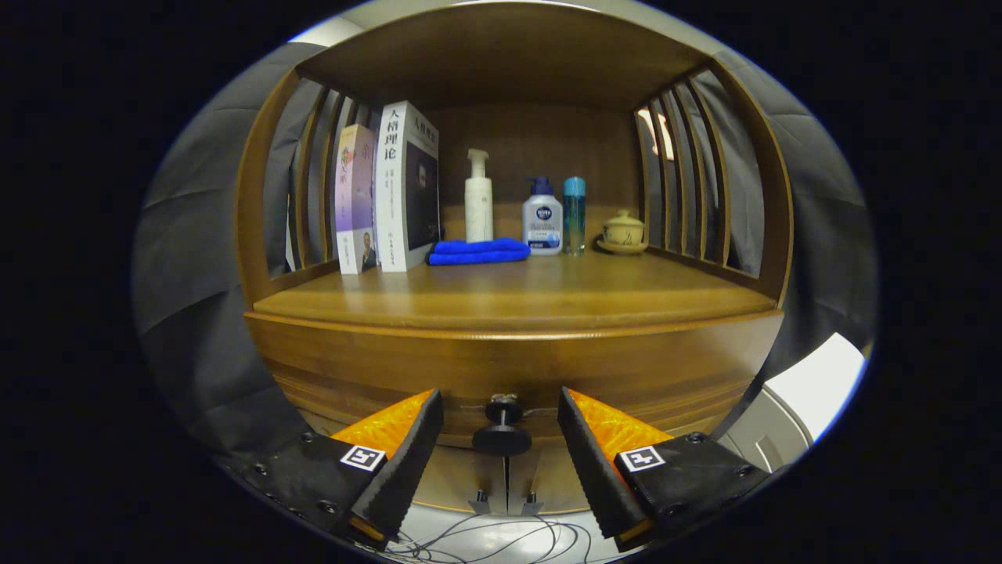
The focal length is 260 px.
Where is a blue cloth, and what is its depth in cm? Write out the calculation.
Location: (502, 249)
Edge pixels: (429, 253), (529, 248)
Size in pixels = sqrt((529 - 429)^2 + (253 - 248)^2) = 100 px
Actual size: about 13.2 cm
Depth = focal length * actual size / size in pixels = 260 * 13.2 / 100 = 34.3 cm
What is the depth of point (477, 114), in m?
0.398
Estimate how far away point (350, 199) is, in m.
0.258
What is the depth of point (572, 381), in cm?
15.3
